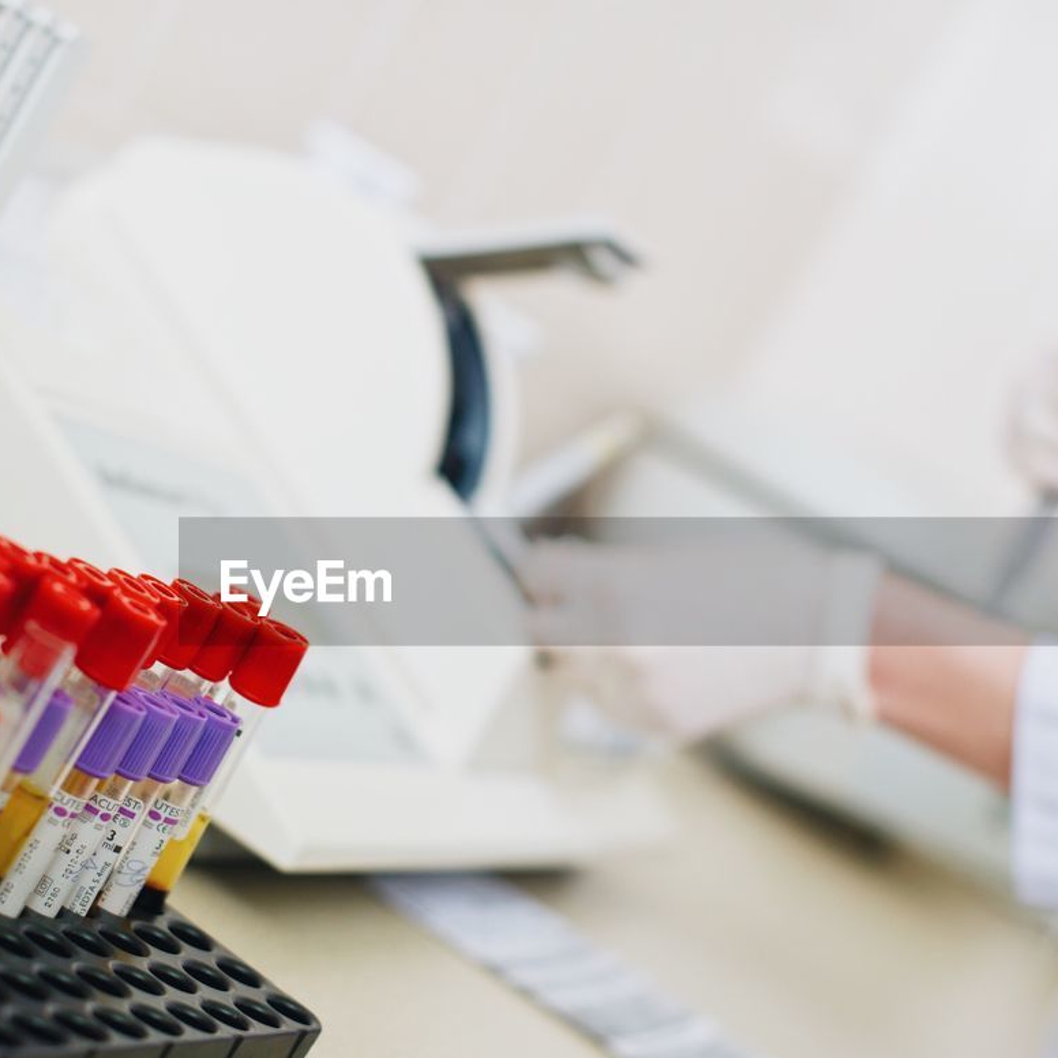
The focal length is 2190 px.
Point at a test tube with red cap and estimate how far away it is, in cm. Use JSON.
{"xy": [6, 742], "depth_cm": 52.0}
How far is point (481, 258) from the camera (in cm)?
99.5
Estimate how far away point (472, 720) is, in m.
0.863
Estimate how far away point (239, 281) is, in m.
0.893
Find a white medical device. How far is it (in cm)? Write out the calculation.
Location: (263, 419)
Opposite edges: (53, 195), (556, 859)
Size in the image = sqrt((556 - 53)^2 + (859 - 195)^2) = 833 px
Physical size ≈ 33.0 cm
Depth = focal length * physical size / size in the image = 2190 * 33.0 / 833 = 86.8 cm
